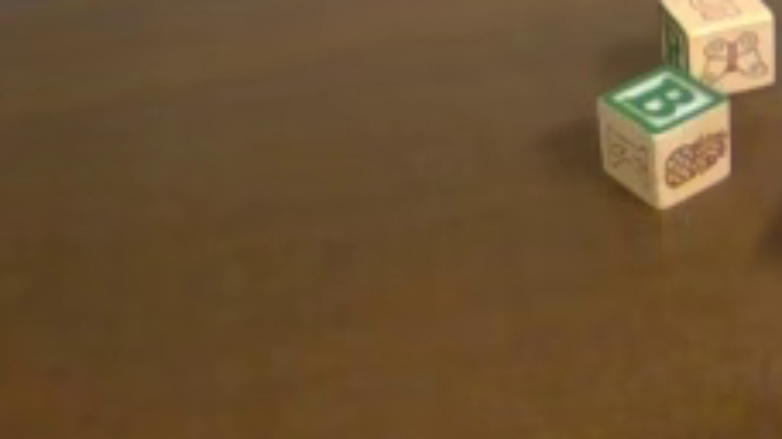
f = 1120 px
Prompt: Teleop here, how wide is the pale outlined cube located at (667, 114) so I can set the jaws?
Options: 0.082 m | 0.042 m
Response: 0.042 m

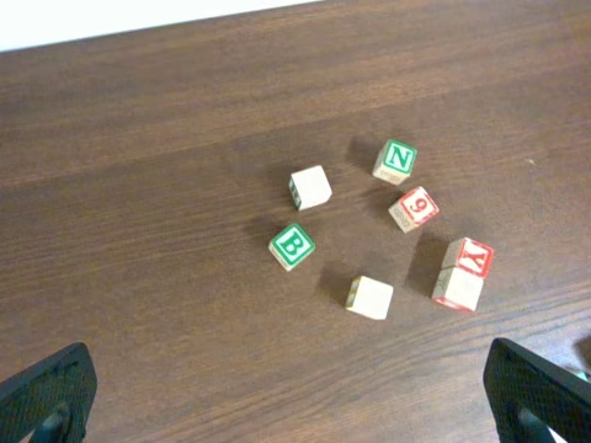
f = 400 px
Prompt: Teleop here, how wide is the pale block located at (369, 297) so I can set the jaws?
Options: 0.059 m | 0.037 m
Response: 0.037 m

